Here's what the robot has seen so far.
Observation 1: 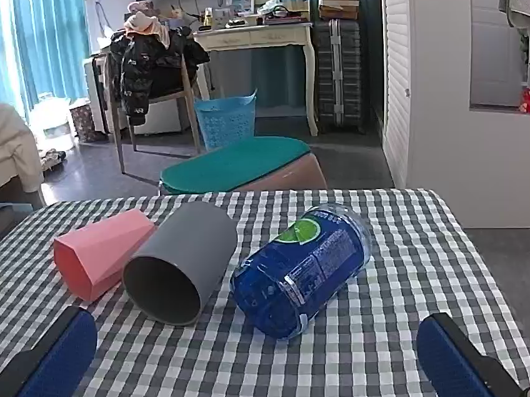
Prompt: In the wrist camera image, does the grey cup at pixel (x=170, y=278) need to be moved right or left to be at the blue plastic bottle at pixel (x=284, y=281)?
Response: right

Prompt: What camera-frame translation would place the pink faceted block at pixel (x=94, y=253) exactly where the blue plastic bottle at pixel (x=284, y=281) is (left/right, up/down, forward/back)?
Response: right 16.8 cm, down 0.7 cm, back 6.7 cm

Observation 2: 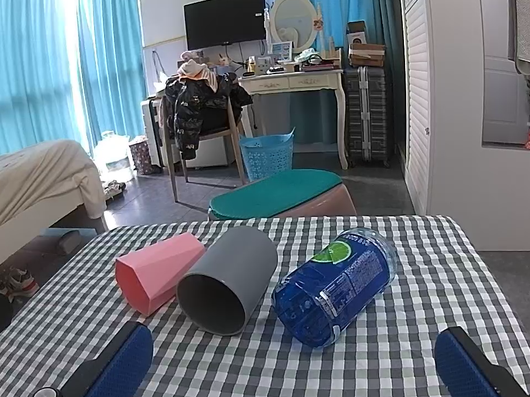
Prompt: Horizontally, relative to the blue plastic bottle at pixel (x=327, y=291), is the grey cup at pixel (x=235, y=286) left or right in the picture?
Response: left

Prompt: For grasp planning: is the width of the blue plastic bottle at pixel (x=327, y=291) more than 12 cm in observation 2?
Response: nope

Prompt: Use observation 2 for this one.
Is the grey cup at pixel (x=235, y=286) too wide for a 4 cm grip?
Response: yep

